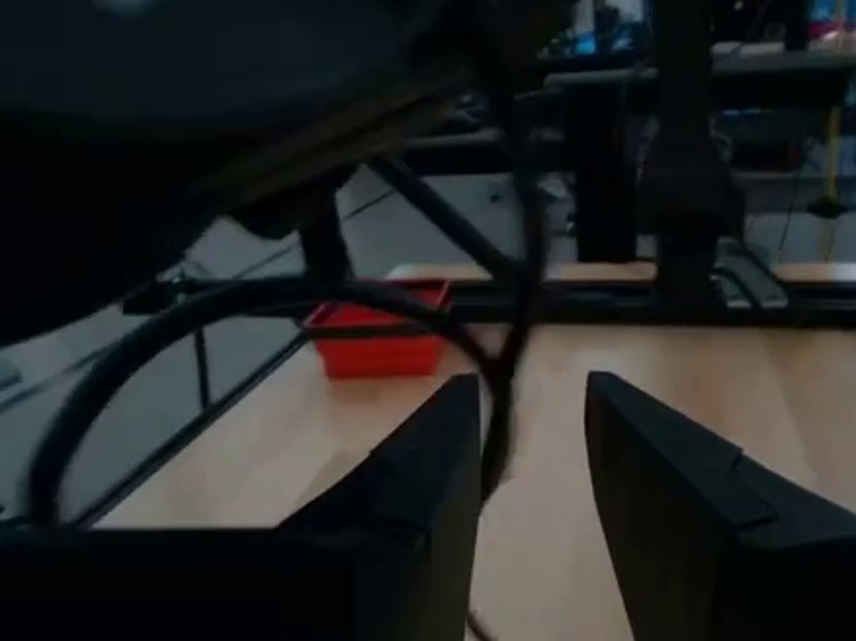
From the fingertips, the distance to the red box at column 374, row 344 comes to 42.0 centimeters.
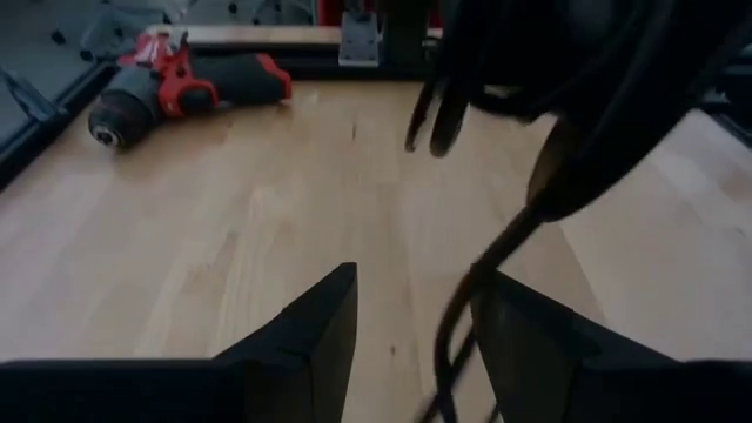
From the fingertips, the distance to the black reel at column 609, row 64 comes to 7.1 centimeters.
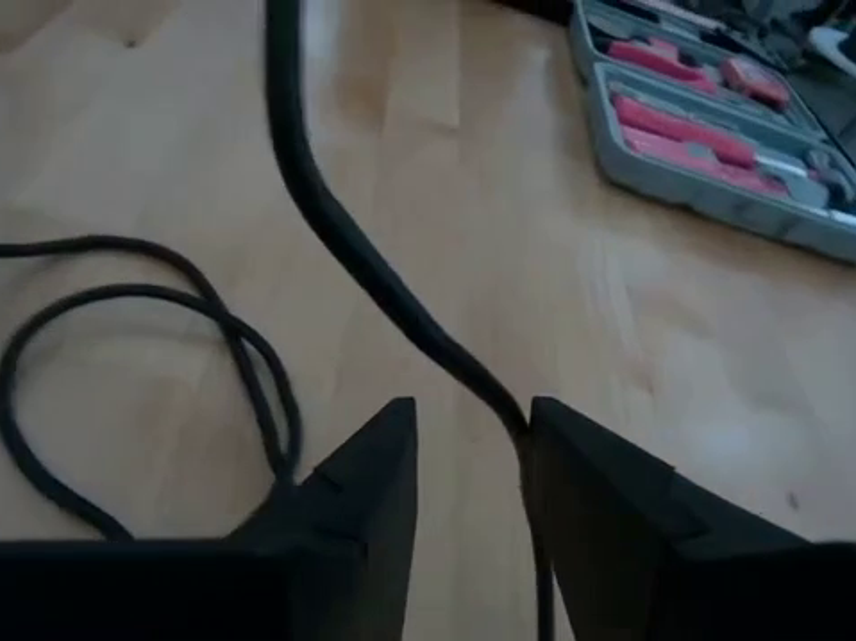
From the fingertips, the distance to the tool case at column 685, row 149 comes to 31.9 centimeters.
